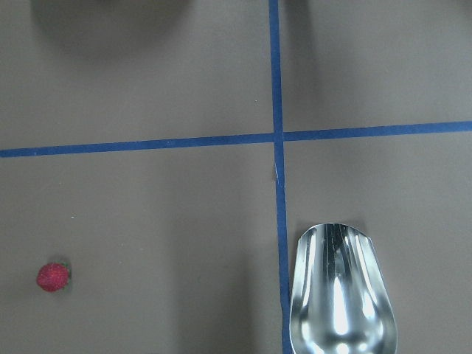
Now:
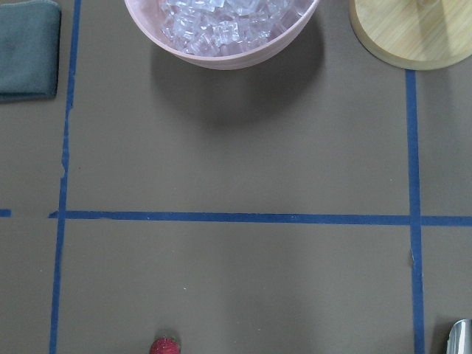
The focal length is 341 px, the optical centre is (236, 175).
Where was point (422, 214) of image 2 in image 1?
[284, 130]
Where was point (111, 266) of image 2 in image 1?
[3, 202]
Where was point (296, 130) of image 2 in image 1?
[170, 59]
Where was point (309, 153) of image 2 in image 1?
[182, 80]
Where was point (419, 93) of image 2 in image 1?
[281, 15]
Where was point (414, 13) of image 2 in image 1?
out of view
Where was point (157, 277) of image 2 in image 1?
[46, 209]
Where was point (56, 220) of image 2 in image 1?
out of view
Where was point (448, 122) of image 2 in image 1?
[307, 42]
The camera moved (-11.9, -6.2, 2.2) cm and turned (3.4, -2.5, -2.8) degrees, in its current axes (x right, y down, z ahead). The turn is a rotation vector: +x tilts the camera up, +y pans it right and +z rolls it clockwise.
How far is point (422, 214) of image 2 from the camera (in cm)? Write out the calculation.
Same point in image 1: (284, 130)
Lens distortion: small
Corrected for the turn = (284, 130) rotated by (-3.4, 2.5, 2.8) degrees = (301, 153)
Disparity in x = 301 - 422 = -121 px
Pixels from centre = 301 - 236 = 65 px
Depth = (focal length * move right - pixels from centre * move ahead) / disparity = (341 * (-11.9) - 65 * 2.2) / (-121) = (-4057.9 - 143) / (-121) = -4200.9 / (-121) = 34.7 cm
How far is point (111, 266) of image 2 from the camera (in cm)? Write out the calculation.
Same point in image 1: (3, 202)
Lens distortion: small
Corrected for the turn = (3, 202) rotated by (-3.4, 2.5, 2.8) degrees = (22, 211)
Disparity in x = 22 - 111 = -89 px
Pixels from centre = 22 - 236 = -214 px
Depth = (focal length * move right - pixels from centre * move ahead) / disparity = (341 * (-11.9) - (-214) * 2.2) / (-89) = (-4057.9 - (-470.8)) / (-89) = -3587.1 / (-89) = 40.3 cm
